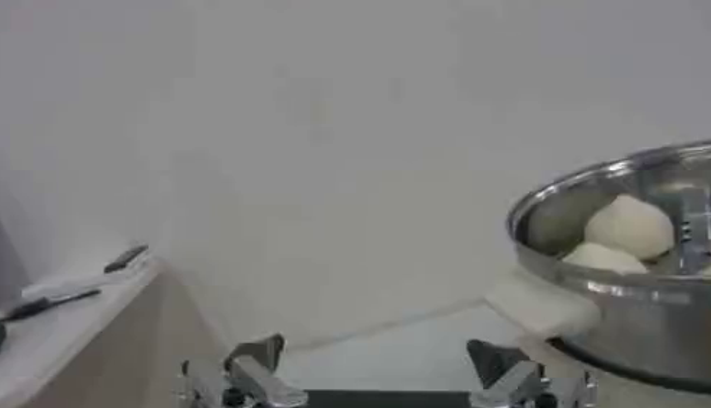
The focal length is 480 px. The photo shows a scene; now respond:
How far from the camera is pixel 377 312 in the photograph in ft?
2.444

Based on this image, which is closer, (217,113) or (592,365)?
(592,365)

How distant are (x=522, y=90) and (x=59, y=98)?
0.646 m

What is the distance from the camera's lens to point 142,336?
30.09 inches

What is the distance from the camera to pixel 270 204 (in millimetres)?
707

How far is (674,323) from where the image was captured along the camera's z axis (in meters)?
0.258

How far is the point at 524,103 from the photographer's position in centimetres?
65.8

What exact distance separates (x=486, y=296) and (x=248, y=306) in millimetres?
487

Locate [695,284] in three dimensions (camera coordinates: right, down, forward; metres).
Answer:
(0.178, 0.042, 0.246)

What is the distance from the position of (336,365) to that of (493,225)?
310 millimetres

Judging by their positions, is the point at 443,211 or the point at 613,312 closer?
the point at 613,312

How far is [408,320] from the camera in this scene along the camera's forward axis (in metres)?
0.742

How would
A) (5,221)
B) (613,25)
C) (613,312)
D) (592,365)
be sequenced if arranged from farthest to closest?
(5,221) → (613,25) → (592,365) → (613,312)

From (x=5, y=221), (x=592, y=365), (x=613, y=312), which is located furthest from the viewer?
(x=5, y=221)

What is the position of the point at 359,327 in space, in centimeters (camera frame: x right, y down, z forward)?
(0.7, 19.9, 75.2)

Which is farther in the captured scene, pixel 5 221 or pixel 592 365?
pixel 5 221

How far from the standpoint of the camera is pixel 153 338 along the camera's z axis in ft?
2.510

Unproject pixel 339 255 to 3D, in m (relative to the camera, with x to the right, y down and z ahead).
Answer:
(-0.024, 0.080, 0.724)

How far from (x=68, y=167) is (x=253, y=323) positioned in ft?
1.185

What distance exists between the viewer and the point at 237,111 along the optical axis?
0.674m

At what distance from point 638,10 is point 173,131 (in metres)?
0.642

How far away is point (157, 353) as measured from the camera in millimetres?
772

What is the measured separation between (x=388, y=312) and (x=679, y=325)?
0.514 m
